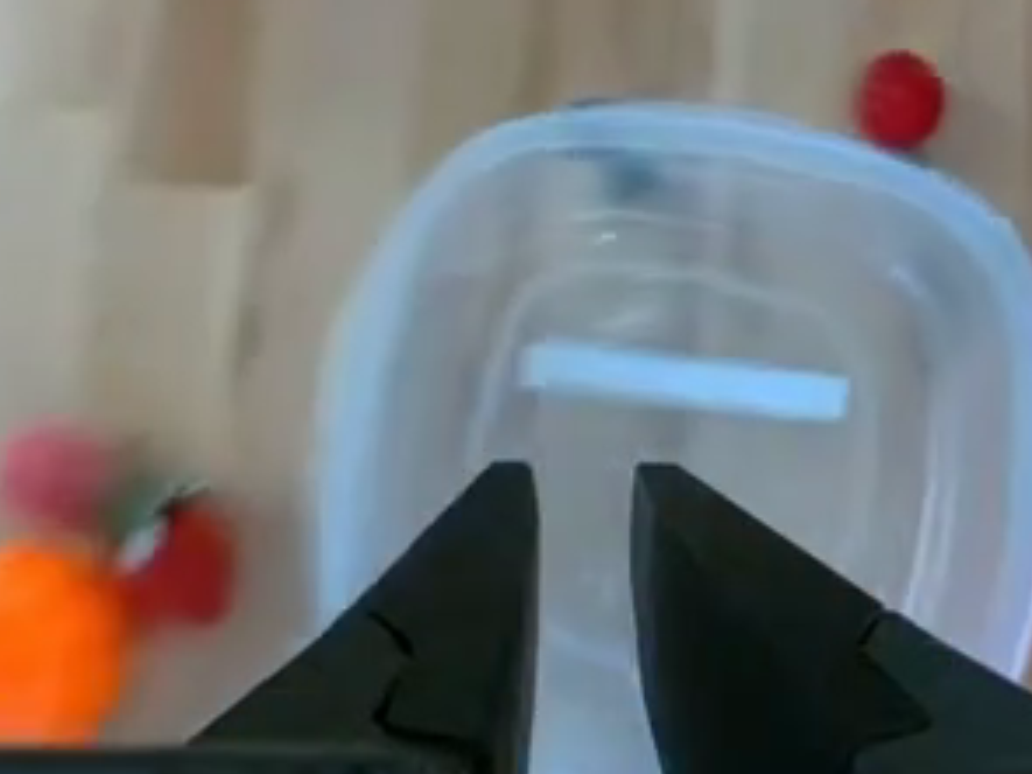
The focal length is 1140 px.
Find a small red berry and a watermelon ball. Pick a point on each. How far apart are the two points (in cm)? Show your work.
Small red berry: pixel (897, 92), depth ≈ 31.3 cm
Watermelon ball: pixel (57, 474), depth ≈ 31.9 cm
Gap in the image plane ≈ 25.8 cm
Depth gap = 31.9 - 31.3 = 0.6 cm
Straight-line distance = sqrt(gap in the image plane^2 + depth gap^2) = sqrt(25.8^2 + 0.6^2) = 25.8 cm
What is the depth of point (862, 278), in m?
0.317
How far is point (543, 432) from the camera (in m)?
0.315
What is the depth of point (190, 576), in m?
0.313
